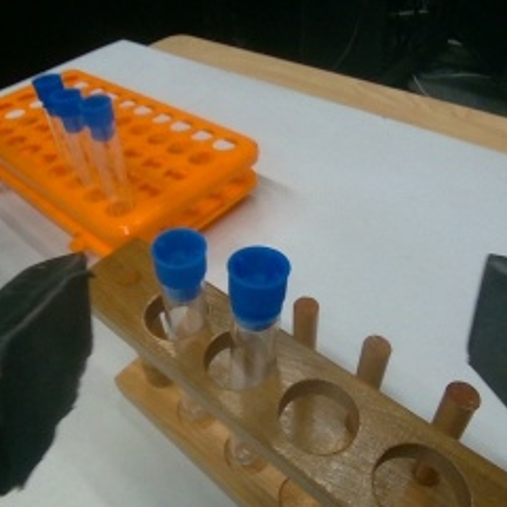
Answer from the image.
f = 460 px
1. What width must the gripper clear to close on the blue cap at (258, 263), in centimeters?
1.4 centimeters wide.
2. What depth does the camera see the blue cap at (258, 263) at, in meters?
0.123 meters from the camera.
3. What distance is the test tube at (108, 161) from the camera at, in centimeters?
24.5 centimeters from the camera.
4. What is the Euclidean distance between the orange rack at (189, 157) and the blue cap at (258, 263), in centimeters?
Roughly 19.9 centimeters.
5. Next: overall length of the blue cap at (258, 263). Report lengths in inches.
0.9 inches end to end.
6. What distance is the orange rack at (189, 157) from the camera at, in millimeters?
It's 307 millimeters away.
